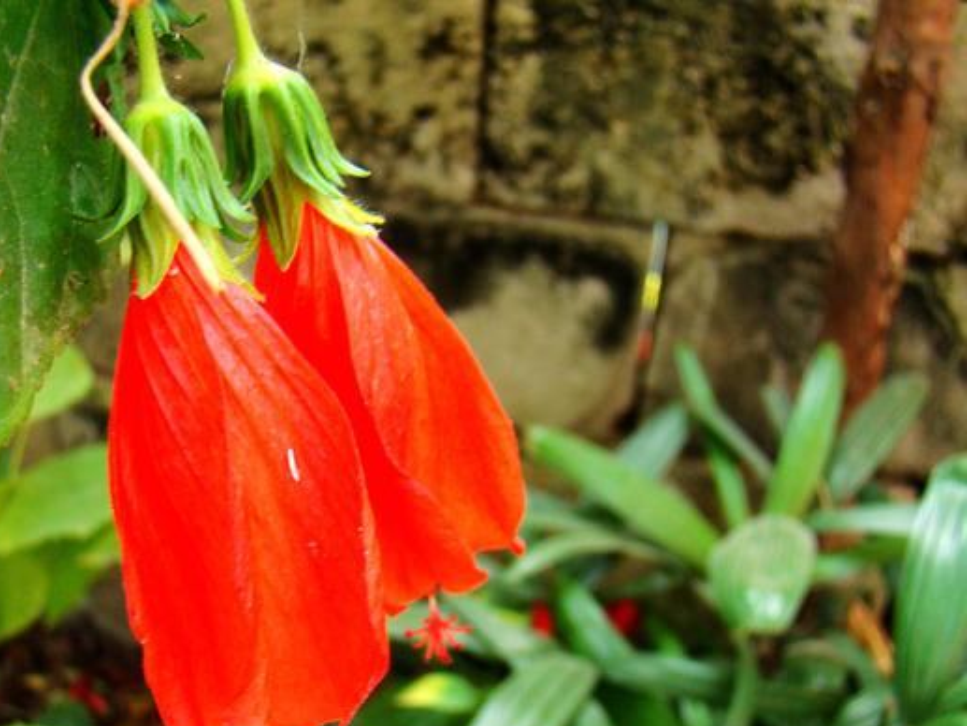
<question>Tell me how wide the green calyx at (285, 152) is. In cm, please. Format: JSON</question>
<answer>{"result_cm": 1.1}</answer>
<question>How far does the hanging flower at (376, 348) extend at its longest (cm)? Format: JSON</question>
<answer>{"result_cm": 6.7}</answer>
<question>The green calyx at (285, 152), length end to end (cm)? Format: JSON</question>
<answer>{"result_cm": 2.1}</answer>
